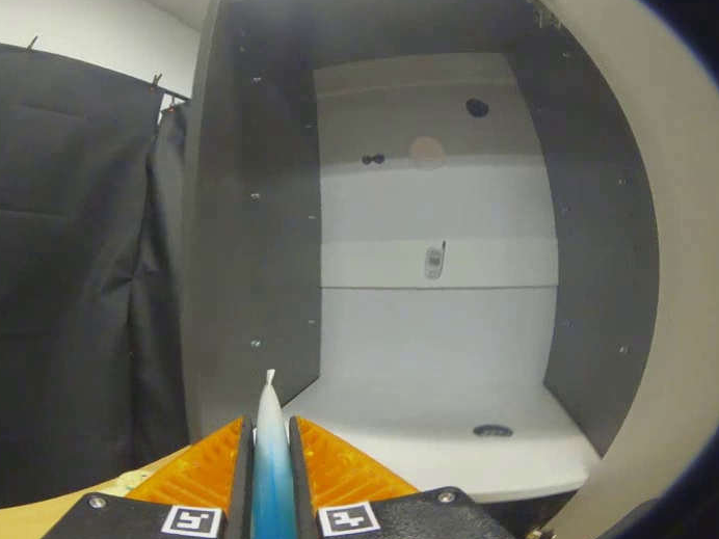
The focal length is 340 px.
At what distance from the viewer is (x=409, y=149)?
0.512m

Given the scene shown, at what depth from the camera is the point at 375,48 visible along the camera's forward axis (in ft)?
1.579

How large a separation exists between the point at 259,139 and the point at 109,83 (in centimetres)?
102.0

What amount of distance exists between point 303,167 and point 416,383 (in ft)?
1.356

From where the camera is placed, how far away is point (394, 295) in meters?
0.517

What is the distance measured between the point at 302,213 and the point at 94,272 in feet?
2.363

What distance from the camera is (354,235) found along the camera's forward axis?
1.760ft

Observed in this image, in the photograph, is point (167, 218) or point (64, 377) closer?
point (64, 377)

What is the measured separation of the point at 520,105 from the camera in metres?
0.456

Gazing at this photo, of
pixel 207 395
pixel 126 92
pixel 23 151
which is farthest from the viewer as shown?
pixel 126 92

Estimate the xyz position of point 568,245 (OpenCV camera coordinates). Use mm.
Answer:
(290, -37, 400)

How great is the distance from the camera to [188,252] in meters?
0.239

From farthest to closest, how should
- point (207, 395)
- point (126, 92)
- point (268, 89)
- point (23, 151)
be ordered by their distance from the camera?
point (126, 92)
point (23, 151)
point (268, 89)
point (207, 395)

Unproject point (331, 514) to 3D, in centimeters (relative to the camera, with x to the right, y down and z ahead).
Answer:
(-0.2, 7.1, 6.5)

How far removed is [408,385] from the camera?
1.610ft

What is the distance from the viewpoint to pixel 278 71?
1.331 ft

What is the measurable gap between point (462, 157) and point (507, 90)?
0.177m

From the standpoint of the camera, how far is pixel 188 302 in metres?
0.237

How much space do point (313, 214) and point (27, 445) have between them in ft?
3.298

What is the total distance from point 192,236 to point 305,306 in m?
0.259

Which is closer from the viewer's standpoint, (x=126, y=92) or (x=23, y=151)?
(x=23, y=151)

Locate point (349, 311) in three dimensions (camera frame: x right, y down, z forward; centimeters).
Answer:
(-1.4, 7.5, 53.8)

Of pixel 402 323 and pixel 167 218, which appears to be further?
pixel 167 218
